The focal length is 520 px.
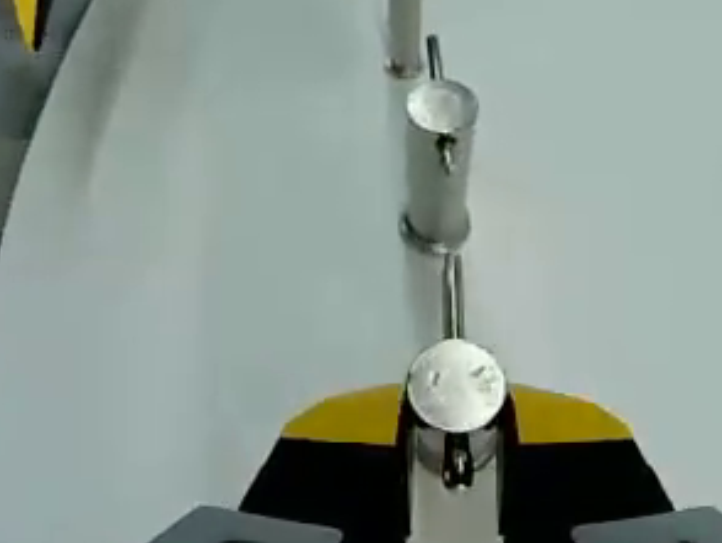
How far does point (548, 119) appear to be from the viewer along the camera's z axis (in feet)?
0.68

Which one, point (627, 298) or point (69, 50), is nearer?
point (627, 298)

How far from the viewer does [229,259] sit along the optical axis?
190mm

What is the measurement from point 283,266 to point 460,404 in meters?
0.10

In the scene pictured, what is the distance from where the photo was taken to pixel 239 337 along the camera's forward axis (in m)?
0.18

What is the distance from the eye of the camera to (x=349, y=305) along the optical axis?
178 millimetres

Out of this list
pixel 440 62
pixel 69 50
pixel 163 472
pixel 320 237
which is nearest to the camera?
pixel 163 472

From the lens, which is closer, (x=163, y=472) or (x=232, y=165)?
(x=163, y=472)

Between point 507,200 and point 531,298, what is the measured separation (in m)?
0.04

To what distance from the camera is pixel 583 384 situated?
0.16 meters

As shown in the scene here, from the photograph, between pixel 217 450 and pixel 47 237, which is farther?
pixel 47 237

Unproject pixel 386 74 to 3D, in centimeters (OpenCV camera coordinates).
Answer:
(1.1, -8.9, 22.5)

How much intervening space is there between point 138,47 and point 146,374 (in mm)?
182

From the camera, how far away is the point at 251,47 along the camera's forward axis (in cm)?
24.2

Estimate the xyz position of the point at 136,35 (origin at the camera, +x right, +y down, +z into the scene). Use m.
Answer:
(-0.133, -0.126, 0.257)

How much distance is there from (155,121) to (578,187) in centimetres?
18.9

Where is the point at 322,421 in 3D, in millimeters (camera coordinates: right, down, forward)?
(-8, 30, 102)

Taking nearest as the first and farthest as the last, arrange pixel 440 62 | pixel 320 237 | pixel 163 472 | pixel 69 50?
1. pixel 163 472
2. pixel 320 237
3. pixel 440 62
4. pixel 69 50

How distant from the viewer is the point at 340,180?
0.20 metres

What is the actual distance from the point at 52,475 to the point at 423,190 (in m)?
0.17

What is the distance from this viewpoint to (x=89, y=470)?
15.8 centimetres

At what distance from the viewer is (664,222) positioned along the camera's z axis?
0.587ft

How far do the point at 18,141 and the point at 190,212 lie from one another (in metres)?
0.14
